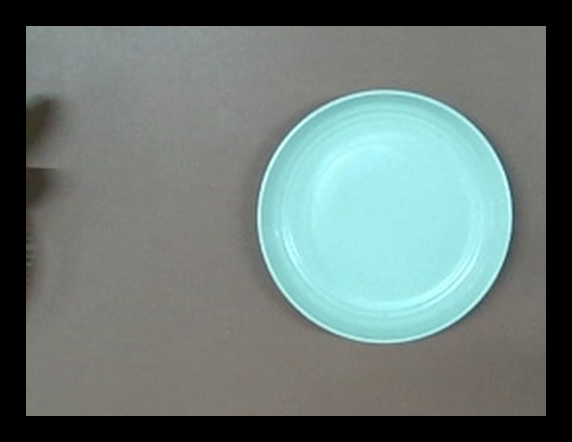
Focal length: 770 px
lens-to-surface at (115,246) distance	652mm
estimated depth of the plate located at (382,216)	618mm
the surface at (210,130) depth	632mm
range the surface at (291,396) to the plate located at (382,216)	173mm
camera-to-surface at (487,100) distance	602mm
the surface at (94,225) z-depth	652mm
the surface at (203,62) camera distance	626mm
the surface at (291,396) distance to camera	649mm
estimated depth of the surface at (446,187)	608mm
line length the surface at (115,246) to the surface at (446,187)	277mm
